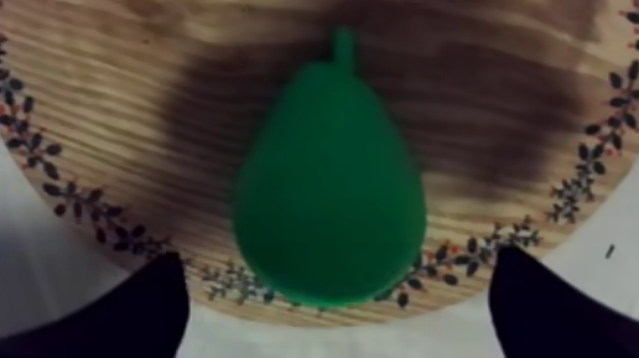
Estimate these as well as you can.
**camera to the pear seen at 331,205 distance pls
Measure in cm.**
13.8

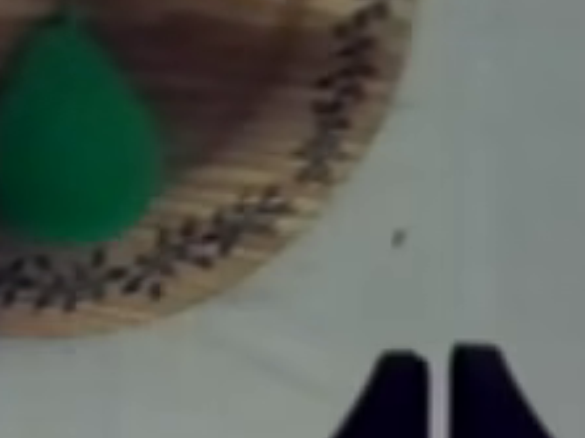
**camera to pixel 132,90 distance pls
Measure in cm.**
35.3

